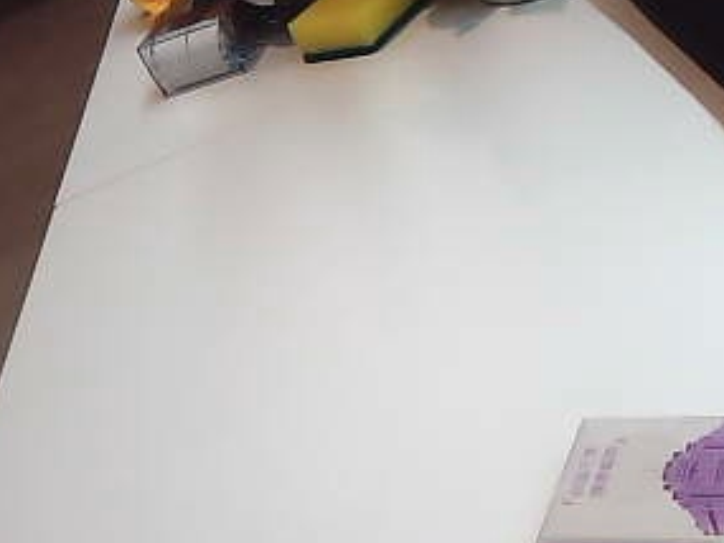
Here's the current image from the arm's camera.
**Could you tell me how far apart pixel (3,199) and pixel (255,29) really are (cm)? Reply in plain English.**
Roughly 259.0 centimetres in a straight line.

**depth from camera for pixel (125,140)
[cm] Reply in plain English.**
Approximately 88.6 centimetres.

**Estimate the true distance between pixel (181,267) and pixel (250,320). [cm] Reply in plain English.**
Estimated: 9.9 centimetres.

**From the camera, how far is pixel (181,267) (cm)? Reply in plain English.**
About 66.4 centimetres.

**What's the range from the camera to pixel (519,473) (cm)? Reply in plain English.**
It's 40.4 centimetres away.

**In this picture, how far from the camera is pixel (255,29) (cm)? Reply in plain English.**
It's roughly 93.7 centimetres from the lens.

